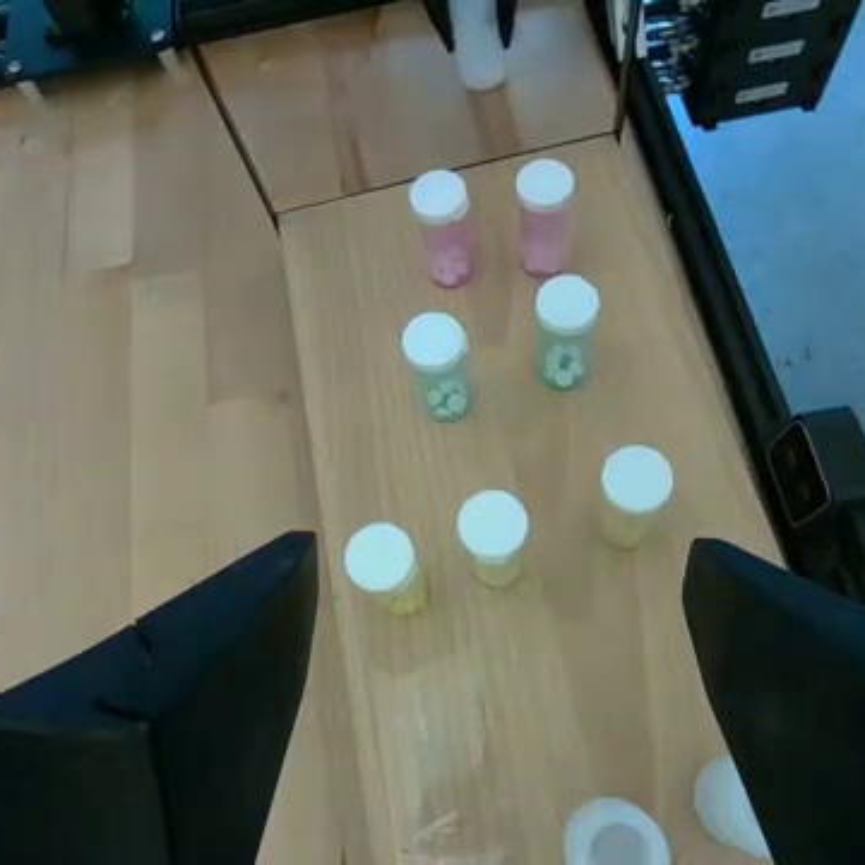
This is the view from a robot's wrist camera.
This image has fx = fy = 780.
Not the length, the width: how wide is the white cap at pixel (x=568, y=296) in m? about 0.026 m
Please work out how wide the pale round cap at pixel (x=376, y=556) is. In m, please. about 0.027 m
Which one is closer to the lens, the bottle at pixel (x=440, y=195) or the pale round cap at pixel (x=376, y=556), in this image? the pale round cap
